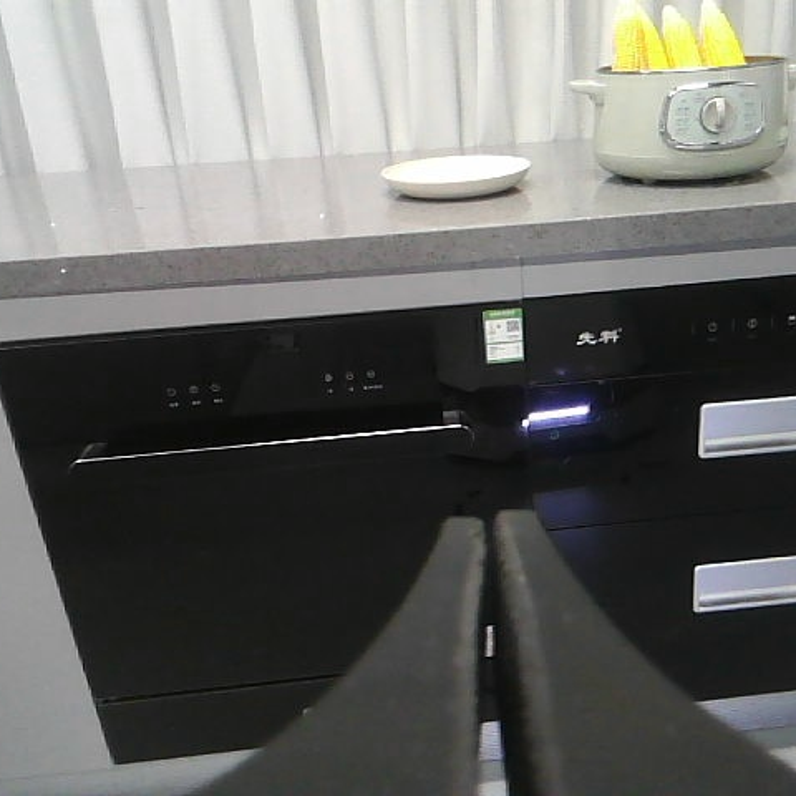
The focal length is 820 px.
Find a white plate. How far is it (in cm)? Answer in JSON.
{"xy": [466, 181], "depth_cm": 100.0}
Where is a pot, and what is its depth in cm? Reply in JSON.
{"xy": [707, 123], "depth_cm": 100.4}
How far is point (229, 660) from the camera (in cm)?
108.1
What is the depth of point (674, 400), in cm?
101.3
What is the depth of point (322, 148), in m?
1.48
